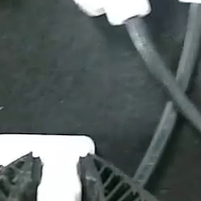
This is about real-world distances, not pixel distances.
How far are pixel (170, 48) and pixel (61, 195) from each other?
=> Straight line: 6 centimeters.
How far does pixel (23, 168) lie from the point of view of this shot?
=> It's about 12 centimeters away.
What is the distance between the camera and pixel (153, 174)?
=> Approximately 15 centimeters.
